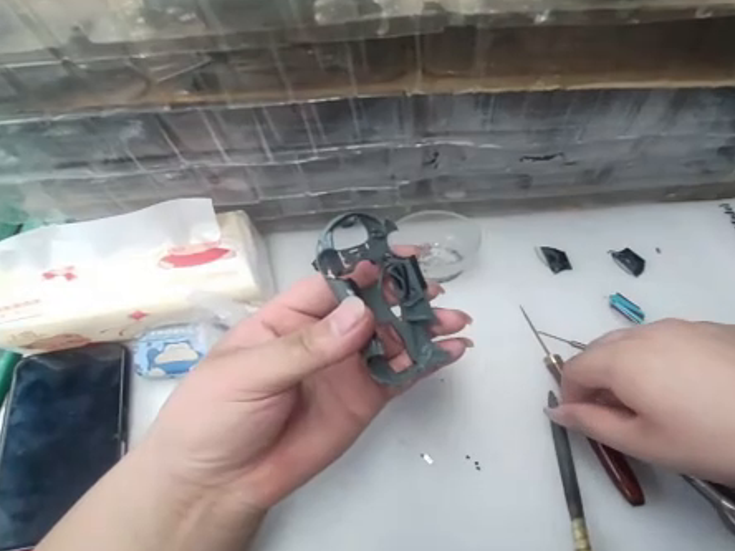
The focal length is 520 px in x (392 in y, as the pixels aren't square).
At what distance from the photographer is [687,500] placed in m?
0.276

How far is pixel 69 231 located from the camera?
34.2cm

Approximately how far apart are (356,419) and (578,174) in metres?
0.285

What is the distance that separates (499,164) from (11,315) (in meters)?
0.338

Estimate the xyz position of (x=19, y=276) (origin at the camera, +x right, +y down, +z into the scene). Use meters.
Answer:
(-0.227, 0.001, 0.357)

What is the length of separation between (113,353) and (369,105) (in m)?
0.280

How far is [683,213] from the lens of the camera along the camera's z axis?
416mm

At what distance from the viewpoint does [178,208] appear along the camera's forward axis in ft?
1.163

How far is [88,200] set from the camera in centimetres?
36.5

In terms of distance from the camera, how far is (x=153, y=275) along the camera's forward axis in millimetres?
349

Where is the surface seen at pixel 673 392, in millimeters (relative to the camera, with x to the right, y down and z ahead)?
(129, 65, 210)

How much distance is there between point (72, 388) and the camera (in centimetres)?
36.4

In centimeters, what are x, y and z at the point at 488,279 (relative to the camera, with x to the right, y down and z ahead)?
(9.4, 0.5, 39.5)

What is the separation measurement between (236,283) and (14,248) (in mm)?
139

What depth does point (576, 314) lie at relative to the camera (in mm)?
361

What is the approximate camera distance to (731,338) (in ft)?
0.739
